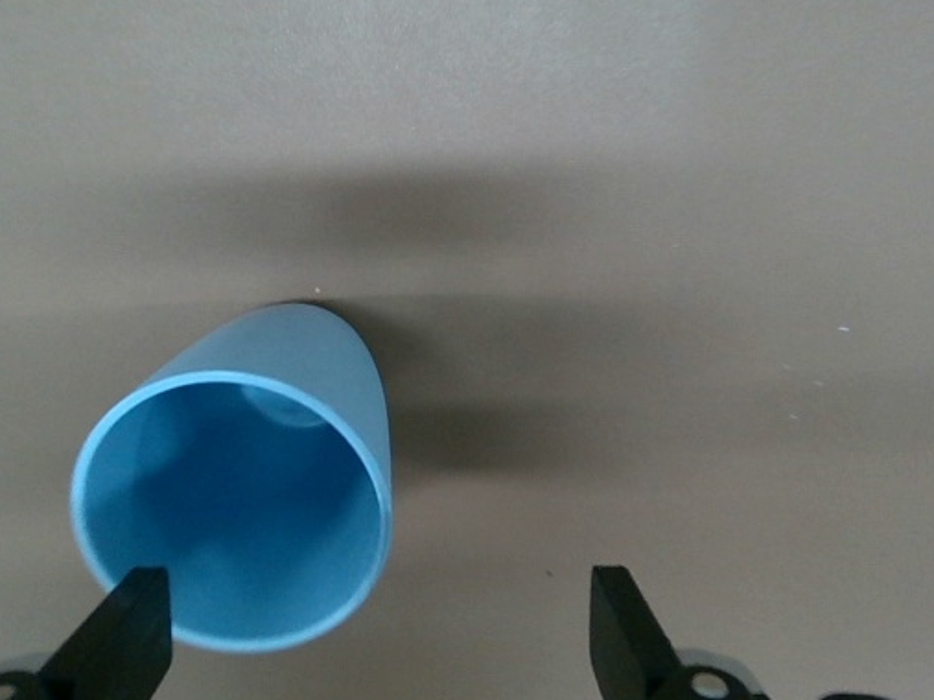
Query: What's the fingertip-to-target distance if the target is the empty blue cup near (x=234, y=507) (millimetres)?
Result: Around 89 mm, I'd say.
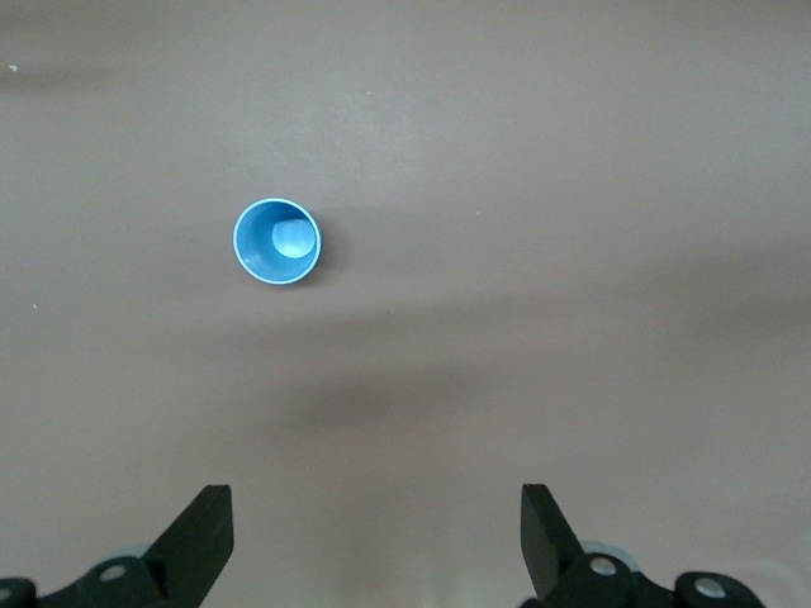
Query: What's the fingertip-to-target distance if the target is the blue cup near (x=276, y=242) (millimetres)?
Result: Around 426 mm, I'd say.
